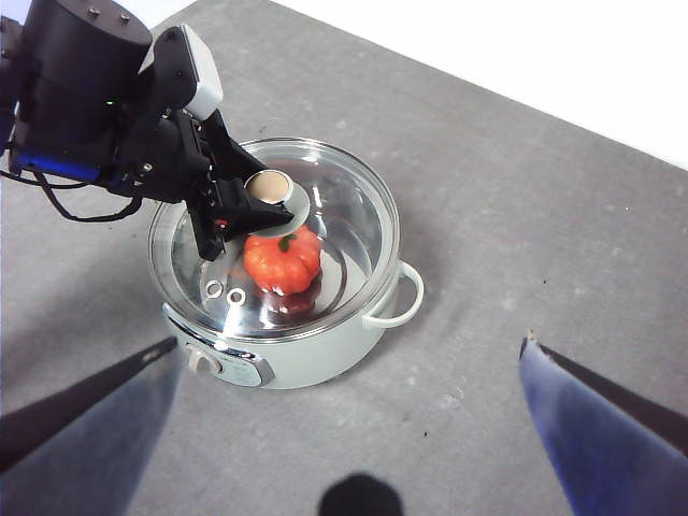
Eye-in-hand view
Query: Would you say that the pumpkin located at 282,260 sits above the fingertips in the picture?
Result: yes
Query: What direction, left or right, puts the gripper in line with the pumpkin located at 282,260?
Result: left
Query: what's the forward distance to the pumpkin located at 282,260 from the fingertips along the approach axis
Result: 33.8 centimetres
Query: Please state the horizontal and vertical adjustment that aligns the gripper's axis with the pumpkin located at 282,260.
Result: left 7.0 centimetres / down 10.8 centimetres
